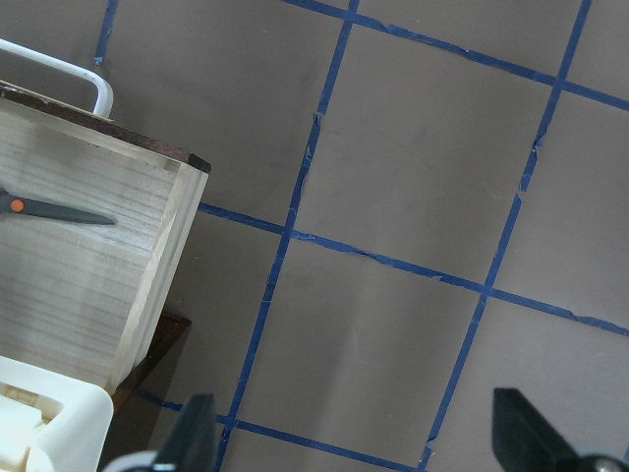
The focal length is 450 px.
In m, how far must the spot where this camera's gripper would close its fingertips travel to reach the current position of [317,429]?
0.421

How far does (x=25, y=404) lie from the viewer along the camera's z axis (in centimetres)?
28.0

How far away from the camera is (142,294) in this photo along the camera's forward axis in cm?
34.7

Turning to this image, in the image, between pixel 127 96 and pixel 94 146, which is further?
pixel 127 96

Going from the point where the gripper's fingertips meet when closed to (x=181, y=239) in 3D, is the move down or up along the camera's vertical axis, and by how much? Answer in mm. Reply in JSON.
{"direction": "up", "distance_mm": 55}

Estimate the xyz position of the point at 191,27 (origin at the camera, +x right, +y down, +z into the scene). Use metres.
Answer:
(-0.137, -0.218, 0.480)

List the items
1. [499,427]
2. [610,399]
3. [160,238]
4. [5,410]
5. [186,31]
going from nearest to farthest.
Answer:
[499,427] → [5,410] → [160,238] → [186,31] → [610,399]

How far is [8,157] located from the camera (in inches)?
15.19

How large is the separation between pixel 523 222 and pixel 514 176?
5.3 centimetres

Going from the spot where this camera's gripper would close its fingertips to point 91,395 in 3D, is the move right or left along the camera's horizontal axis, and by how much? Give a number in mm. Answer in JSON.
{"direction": "left", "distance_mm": 164}

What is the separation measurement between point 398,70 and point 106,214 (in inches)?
12.81

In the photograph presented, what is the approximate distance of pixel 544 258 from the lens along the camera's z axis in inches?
20.30

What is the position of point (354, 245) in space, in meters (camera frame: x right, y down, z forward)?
(0.038, 0.014, 0.512)

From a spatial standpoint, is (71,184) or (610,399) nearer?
(71,184)

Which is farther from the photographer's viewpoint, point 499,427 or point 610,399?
point 610,399

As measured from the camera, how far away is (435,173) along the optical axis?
0.502 meters

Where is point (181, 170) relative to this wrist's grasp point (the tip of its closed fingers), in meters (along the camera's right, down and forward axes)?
(-0.115, -0.107, 0.182)

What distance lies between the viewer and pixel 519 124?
495 millimetres

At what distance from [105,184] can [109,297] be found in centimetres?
9.8

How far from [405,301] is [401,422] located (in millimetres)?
149

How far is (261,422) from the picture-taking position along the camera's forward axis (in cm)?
54.1

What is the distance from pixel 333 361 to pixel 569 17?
45.7cm

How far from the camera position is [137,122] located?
0.493m

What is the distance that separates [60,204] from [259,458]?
1.209ft

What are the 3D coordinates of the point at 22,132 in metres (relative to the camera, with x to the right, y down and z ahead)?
(-0.254, -0.086, 0.385)

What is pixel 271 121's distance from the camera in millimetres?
493

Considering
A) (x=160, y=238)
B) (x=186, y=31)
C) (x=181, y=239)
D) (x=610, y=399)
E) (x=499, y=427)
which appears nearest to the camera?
(x=499, y=427)
